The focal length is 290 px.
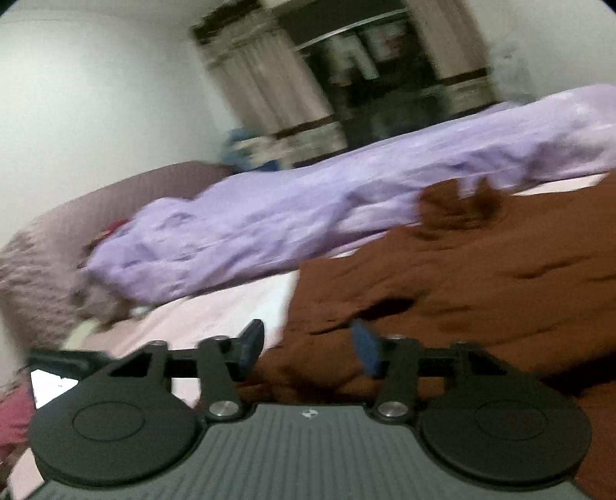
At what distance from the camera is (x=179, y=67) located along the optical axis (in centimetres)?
221.9

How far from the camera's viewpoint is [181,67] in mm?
2239

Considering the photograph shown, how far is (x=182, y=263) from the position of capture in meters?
0.710

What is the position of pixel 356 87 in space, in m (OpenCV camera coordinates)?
(0.477, -1.968, 2.829)

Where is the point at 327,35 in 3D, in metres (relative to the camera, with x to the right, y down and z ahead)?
(0.146, -2.457, 2.420)

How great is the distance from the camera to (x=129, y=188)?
1.438 metres

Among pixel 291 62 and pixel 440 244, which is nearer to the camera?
pixel 440 244

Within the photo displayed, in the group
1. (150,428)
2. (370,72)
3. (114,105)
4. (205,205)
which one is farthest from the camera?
(370,72)

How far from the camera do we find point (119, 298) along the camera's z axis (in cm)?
72.8

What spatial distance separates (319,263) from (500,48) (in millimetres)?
2576

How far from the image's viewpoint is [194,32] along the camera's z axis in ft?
7.402

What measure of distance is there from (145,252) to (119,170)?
1349mm

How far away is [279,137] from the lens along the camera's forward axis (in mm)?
2438

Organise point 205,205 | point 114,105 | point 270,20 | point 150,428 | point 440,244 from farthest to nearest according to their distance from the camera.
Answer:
point 270,20, point 114,105, point 205,205, point 440,244, point 150,428

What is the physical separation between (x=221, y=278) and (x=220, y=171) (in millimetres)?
1842

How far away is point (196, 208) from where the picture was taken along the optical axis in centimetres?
103.2

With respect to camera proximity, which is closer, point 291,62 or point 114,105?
point 114,105

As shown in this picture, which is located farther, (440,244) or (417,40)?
(417,40)

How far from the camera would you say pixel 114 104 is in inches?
61.65

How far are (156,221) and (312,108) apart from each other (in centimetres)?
192.7

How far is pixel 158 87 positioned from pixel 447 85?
258.7cm

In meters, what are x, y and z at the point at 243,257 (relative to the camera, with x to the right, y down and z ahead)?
(-0.149, -0.005, 0.590)

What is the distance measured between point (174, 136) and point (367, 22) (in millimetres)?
2370
